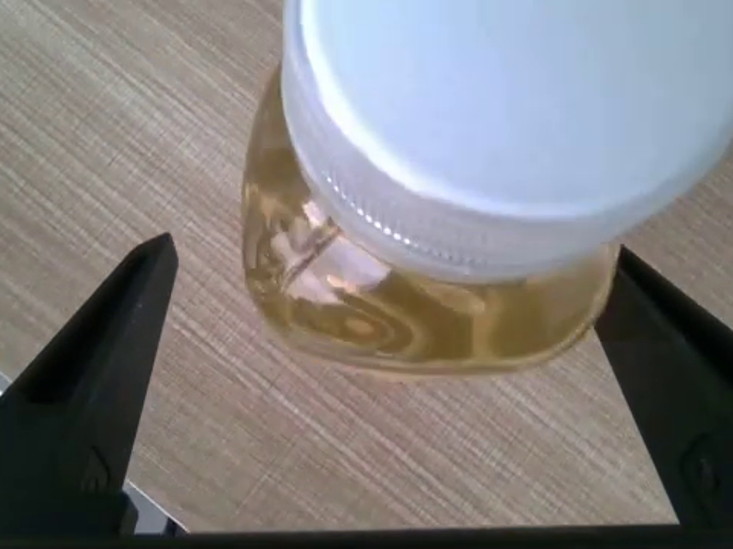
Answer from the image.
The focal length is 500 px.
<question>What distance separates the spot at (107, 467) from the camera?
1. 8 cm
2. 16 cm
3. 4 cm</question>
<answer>1</answer>
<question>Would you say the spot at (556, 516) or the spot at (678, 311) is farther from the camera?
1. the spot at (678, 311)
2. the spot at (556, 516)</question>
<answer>2</answer>
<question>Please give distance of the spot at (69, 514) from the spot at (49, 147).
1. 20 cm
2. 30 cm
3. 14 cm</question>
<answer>1</answer>
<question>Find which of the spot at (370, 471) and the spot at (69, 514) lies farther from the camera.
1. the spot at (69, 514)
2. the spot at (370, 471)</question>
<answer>2</answer>
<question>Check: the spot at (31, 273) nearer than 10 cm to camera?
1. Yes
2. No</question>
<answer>2</answer>
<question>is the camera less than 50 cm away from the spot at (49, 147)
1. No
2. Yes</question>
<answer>2</answer>
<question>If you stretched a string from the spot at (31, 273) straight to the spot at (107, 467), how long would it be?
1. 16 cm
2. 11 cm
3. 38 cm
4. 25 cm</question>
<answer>1</answer>
